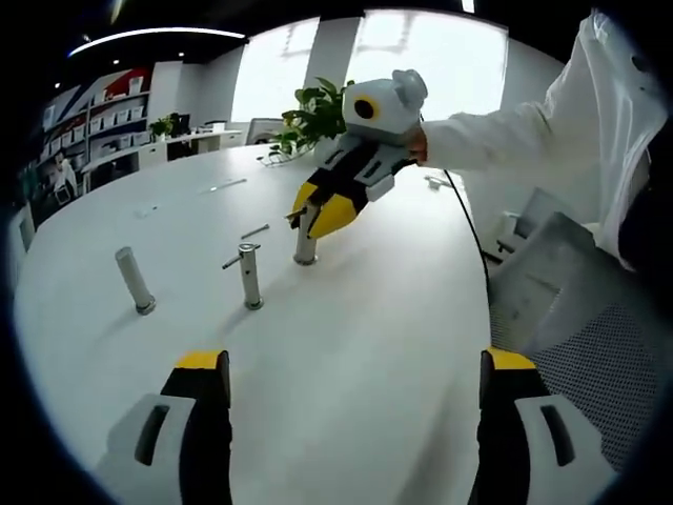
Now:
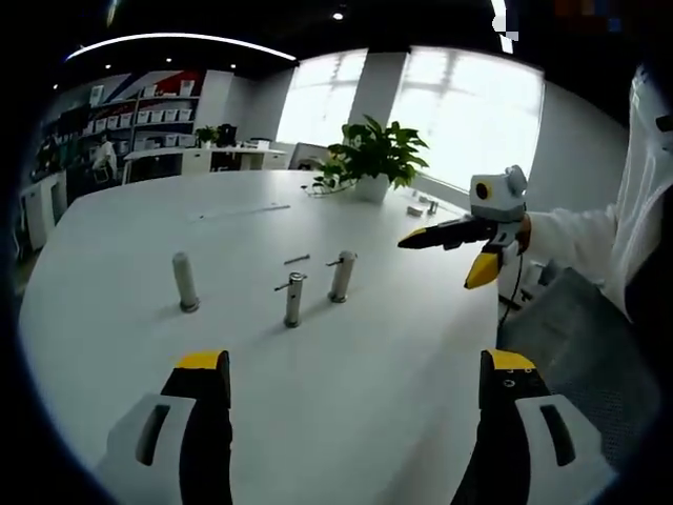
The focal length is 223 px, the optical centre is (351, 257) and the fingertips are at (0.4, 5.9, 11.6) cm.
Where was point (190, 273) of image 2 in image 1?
[137, 268]
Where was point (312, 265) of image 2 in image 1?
[272, 234]
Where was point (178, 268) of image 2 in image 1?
[124, 267]
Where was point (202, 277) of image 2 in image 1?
[155, 271]
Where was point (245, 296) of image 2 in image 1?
[201, 282]
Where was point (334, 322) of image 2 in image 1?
[304, 292]
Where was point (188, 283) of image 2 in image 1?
[137, 281]
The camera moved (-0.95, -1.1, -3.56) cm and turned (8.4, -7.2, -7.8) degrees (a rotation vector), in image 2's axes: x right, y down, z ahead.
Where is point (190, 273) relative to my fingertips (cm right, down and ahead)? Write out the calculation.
Same point in image 1: (137, 268)
Lens distortion: too large to triangulate
Depth: about 18.9 cm
Right of the camera: about -16.9 cm
Down from the camera: about 1.7 cm
Offset = (right, down, depth) - fingertips = (-16.9, 1.7, 18.9) - (0.4, 5.9, 11.6) = (-17.3, -4.2, 7.3) cm
Would the fingertips close on that exact spot? no
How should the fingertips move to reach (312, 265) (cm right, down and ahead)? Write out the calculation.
Same point in image 1: (272, 234)
Lens distortion: small
With the camera's turn undone = (272, 234) rotated by (-8.4, 7.2, 7.8) degrees = (304, 259)
Shift in x = 304 - 312 = -8 px, too small to triangulate
Depth: about 35.5 cm
Right of the camera = (x - centre x) * depth / focal length = (312 - 351) * 35.5 / 223 = -6.2 cm
Down from the camera = (y - centre y) * depth / focal length = (265 - 257) * 35.5 / 223 = 1.3 cm
Offset = (right, down, depth) - fingertips = (-6.2, 1.3, 35.5) - (0.4, 5.9, 11.6) = (-6.6, -4.6, 23.9) cm
Would the fingertips close on that exact spot? no
